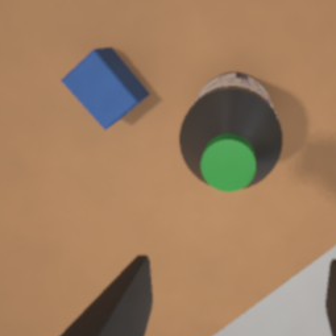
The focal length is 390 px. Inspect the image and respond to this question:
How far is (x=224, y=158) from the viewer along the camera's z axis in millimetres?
208

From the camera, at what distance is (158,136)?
15.16 inches

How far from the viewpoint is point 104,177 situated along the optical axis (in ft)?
1.344

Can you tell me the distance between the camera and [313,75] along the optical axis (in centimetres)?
34.0

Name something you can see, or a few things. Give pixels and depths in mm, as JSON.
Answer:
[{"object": "block", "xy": [106, 86], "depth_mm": 331}, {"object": "bottle", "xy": [235, 119], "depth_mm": 229}]

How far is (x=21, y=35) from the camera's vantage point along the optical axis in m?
0.378
